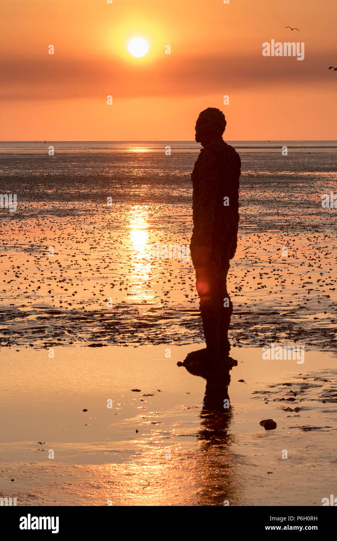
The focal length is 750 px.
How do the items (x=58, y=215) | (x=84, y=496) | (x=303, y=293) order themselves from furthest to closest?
1. (x=58, y=215)
2. (x=303, y=293)
3. (x=84, y=496)

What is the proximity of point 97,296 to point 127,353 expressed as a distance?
6232mm

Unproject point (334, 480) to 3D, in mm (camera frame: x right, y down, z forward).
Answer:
(2449, 3096, 10984)

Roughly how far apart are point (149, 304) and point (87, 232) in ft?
64.4

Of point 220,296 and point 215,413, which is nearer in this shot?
point 215,413

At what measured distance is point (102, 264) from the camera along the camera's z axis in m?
29.7

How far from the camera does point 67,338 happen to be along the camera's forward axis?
61.4ft

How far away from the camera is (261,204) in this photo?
5953 centimetres

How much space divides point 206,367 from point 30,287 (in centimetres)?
1008

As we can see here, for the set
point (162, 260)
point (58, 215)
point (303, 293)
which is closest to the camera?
point (303, 293)

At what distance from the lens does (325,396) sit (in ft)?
47.8

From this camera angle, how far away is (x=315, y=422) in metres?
13.3

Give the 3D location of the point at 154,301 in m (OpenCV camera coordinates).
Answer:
(-0.44, 0.95, 22.89)

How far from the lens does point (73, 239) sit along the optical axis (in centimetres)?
3769

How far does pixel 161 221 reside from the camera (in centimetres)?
4688

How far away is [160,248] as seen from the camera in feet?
114

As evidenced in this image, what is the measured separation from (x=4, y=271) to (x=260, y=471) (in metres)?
18.4

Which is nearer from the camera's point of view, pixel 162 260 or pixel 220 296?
pixel 220 296

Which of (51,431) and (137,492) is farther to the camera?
(51,431)

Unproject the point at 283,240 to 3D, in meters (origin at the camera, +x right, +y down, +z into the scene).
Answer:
(5.82, -1.53, 37.91)

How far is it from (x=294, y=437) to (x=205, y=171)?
6.73 metres

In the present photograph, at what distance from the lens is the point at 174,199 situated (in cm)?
6444

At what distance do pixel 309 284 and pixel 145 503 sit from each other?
1600 centimetres
